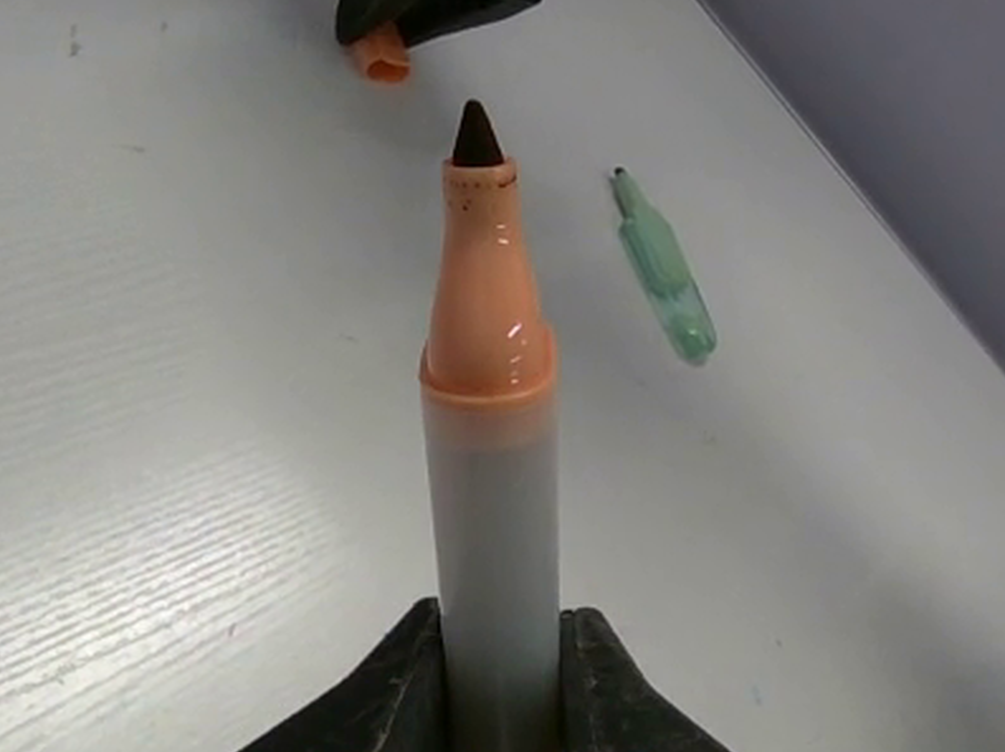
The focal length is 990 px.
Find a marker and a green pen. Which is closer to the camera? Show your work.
Marker: at (487, 373), depth ≈ 9.7 cm
Green pen: at (661, 272), depth ≈ 49.1 cm
Depths: 9.7 < 49.1
Answer: marker
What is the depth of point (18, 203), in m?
0.34
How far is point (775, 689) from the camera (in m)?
0.41
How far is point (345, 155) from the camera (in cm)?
42.7
